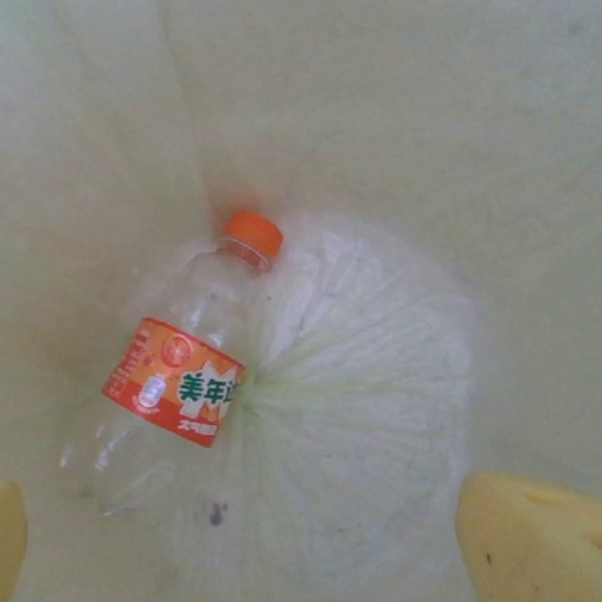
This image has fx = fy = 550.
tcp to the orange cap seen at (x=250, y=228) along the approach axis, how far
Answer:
Roughly 7.5 inches.
